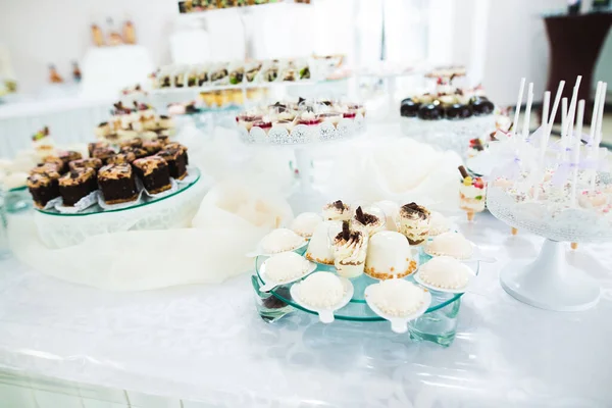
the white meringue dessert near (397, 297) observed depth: 25.3 inches
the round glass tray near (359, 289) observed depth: 27.8 inches
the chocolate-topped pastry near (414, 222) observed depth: 30.3 inches
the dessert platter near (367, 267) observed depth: 28.6 inches
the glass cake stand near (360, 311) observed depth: 26.4 inches
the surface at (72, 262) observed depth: 36.2 inches
